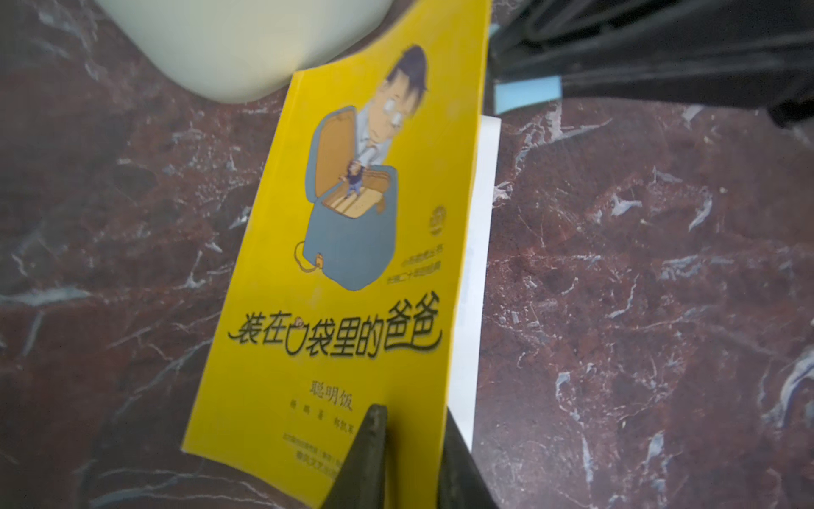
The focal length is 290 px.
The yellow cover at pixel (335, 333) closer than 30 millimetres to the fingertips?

nope

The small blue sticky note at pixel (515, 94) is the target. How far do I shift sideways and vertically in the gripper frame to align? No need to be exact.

right: 4 centimetres and up: 9 centimetres

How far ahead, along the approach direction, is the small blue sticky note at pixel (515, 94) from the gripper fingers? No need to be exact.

4 centimetres

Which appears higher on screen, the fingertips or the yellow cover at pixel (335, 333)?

the yellow cover at pixel (335, 333)

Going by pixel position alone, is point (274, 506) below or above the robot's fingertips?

below

